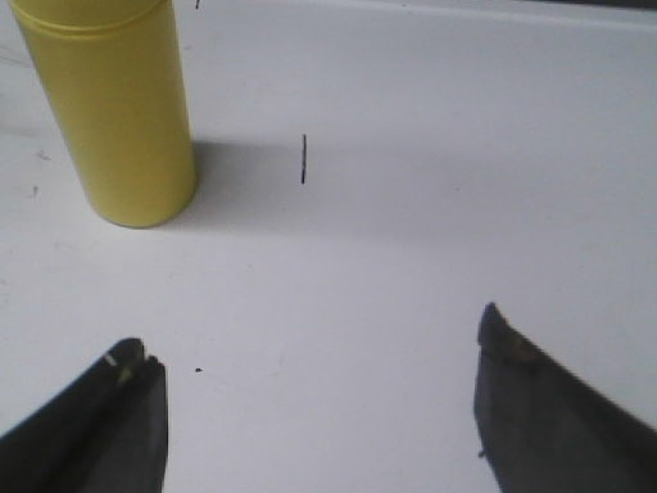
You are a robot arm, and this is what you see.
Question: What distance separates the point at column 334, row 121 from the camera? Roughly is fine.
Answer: About 16 inches.

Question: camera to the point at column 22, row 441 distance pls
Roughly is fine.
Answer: The camera is 3 inches from the point at column 22, row 441.

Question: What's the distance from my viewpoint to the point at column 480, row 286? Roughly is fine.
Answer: The depth is 14 inches.

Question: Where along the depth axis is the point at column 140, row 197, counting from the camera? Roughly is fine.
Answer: It's about 13 inches away.

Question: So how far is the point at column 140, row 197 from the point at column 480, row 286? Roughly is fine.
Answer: I'd say 8 inches.

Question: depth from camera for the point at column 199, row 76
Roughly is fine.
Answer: Around 16 inches.

